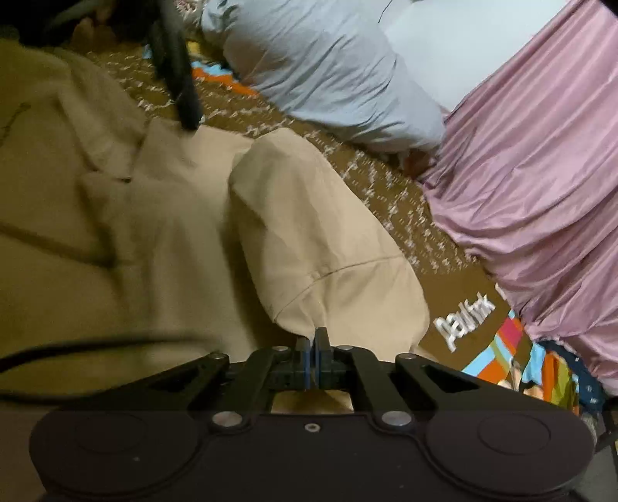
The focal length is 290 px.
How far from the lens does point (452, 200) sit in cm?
111.0

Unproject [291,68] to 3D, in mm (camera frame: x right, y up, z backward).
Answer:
(-62, 568, -685)

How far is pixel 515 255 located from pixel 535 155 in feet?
1.35

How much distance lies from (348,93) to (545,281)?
1048mm

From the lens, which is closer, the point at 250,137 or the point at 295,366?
the point at 295,366

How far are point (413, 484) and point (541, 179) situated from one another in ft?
3.91

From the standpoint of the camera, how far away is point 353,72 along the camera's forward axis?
0.75 metres

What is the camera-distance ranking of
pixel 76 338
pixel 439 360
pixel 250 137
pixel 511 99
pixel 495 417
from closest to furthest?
pixel 495 417 < pixel 76 338 < pixel 439 360 < pixel 250 137 < pixel 511 99

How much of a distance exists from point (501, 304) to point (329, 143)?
75.4 cm

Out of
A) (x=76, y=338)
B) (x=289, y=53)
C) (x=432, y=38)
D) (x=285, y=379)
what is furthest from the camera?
(x=432, y=38)

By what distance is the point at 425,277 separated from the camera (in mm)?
570

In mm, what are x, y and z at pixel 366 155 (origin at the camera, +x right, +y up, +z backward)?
(184, 380, -930)

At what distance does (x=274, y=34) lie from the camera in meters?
0.60

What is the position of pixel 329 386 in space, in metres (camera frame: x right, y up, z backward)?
(0.006, -0.042, -0.095)

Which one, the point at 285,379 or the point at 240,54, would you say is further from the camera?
the point at 240,54

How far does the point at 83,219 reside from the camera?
15.4cm

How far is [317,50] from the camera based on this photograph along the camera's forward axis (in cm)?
66.0

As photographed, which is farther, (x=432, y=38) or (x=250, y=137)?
(x=432, y=38)

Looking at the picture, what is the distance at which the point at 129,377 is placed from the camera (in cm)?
12.9

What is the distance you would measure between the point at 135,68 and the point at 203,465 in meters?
0.68

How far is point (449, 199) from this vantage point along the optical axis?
1.13 meters

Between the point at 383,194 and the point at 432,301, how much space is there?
33.2 centimetres

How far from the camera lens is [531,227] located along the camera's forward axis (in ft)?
2.84
